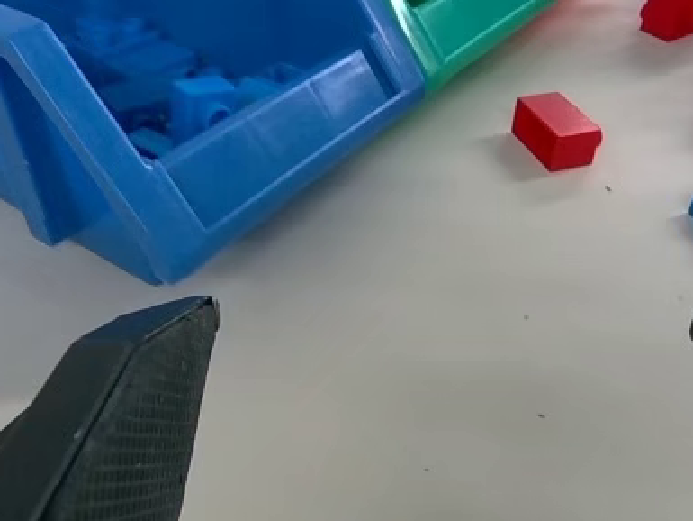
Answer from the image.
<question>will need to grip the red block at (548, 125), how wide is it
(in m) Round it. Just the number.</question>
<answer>0.02</answer>
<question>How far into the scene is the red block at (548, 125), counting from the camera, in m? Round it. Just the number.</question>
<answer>0.25</answer>
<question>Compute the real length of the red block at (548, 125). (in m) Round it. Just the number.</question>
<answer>0.04</answer>
